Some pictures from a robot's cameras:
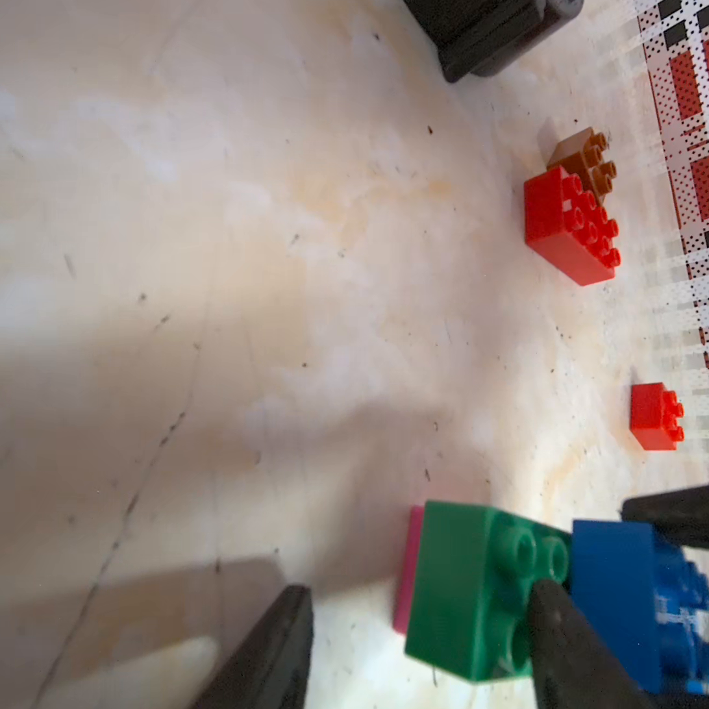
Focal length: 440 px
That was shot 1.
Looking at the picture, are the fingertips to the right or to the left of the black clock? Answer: left
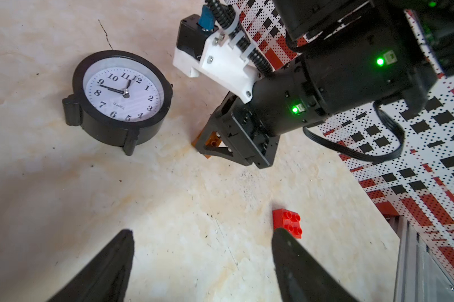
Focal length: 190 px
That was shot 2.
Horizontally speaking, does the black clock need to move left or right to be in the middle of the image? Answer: right
